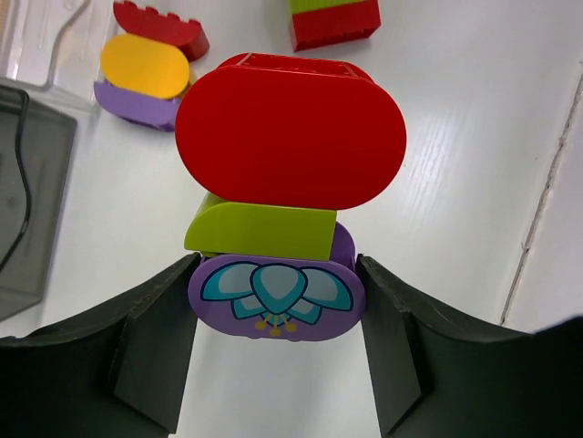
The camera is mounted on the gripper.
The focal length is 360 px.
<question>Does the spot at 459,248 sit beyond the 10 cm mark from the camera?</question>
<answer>yes</answer>
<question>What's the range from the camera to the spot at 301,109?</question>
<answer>9.3 cm</answer>
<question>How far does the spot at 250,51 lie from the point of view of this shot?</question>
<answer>28.4 cm</answer>
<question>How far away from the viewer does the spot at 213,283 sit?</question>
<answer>12.1 cm</answer>
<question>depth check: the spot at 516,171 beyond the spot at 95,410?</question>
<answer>yes</answer>
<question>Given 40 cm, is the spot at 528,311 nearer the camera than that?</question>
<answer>yes</answer>
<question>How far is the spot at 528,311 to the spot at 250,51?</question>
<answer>31.8 cm</answer>
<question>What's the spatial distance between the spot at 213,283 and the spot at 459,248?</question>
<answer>24.5 cm</answer>
